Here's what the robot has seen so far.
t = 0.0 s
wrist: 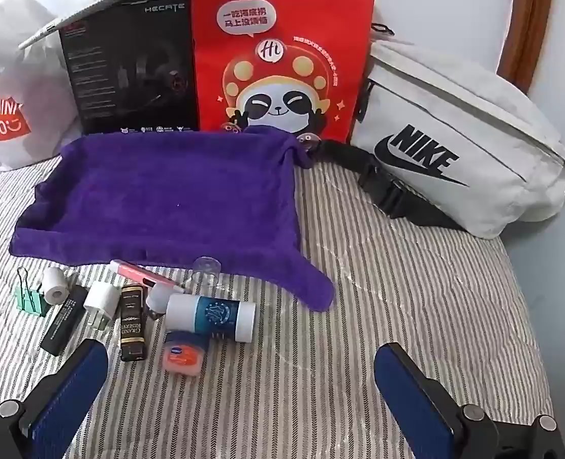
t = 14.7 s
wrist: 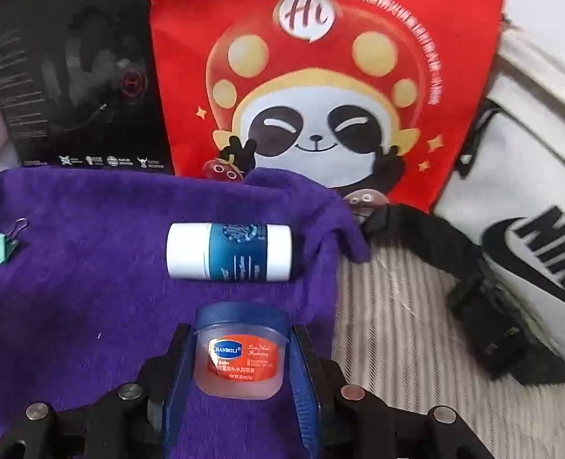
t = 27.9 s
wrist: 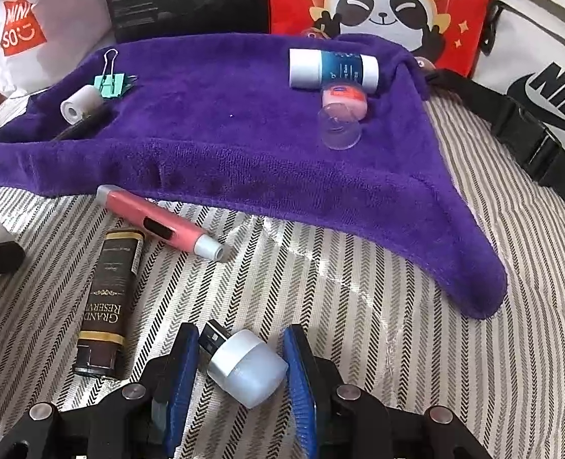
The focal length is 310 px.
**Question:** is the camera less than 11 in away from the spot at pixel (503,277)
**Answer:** Yes

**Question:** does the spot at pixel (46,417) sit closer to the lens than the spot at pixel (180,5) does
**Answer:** Yes

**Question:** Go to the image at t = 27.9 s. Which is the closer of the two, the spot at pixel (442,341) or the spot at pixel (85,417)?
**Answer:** spot at pixel (85,417)

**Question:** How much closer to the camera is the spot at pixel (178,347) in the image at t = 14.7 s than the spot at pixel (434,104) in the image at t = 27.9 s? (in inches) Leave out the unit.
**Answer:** 6.8

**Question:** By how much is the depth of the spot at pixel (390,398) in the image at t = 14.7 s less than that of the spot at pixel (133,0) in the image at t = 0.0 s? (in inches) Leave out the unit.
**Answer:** 5.6

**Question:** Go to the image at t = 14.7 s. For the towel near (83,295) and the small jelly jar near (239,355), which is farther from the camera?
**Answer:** towel

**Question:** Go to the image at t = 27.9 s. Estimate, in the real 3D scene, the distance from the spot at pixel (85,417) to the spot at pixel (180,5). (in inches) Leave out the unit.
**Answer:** 15.6

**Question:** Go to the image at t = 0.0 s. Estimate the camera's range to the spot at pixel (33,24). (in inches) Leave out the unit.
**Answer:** 13.1

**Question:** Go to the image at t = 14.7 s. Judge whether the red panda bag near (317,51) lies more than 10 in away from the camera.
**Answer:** No

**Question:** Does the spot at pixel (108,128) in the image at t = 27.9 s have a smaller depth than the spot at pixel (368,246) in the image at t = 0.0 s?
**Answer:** Yes

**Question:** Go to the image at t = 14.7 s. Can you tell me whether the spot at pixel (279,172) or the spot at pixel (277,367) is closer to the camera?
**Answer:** spot at pixel (277,367)

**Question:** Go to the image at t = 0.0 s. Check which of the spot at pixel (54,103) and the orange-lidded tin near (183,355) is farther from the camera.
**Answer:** spot at pixel (54,103)

